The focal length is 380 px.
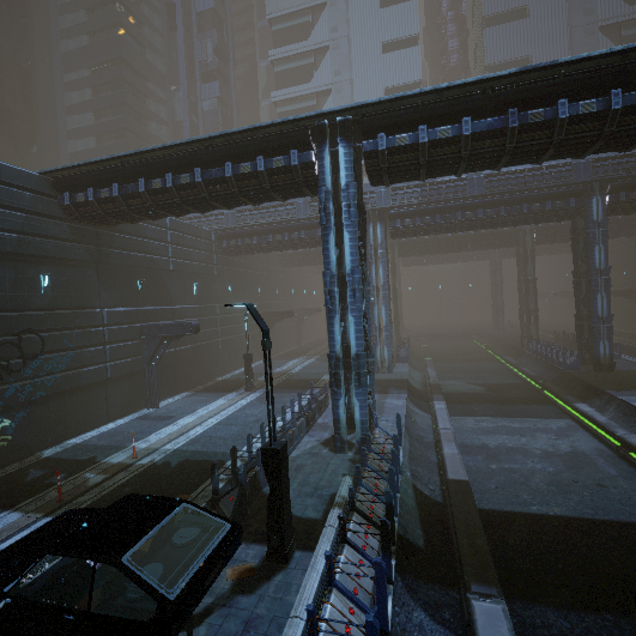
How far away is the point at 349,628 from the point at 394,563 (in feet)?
8.03

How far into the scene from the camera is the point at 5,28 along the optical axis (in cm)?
4080

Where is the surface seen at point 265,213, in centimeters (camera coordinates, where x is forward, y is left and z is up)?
(2978, 424, 822)

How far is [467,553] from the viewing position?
9082 millimetres

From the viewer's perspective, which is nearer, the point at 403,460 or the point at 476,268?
the point at 403,460

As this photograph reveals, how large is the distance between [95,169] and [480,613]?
19.9 meters

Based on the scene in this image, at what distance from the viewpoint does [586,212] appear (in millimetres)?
27387

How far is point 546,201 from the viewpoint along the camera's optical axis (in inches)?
1002

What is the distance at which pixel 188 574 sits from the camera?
537 cm

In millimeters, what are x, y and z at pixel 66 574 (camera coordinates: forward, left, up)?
(5485, 3705, -3755)

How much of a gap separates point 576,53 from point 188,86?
48109 millimetres

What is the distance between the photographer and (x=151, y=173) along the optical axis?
15385 millimetres

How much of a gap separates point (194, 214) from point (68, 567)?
1147 inches

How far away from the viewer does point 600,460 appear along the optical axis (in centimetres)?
1540

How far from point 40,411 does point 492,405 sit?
2336cm

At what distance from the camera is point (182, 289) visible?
26.4 m

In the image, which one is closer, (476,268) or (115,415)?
(115,415)

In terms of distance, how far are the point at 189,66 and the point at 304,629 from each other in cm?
6235

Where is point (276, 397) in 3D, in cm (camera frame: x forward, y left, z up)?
(2330, 263, -479)

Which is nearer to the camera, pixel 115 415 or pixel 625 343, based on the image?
pixel 115 415

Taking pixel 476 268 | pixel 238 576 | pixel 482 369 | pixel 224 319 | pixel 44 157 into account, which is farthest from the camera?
pixel 476 268

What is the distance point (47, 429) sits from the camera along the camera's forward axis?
1605cm

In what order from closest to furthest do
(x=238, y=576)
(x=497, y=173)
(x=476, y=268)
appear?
(x=238, y=576)
(x=497, y=173)
(x=476, y=268)
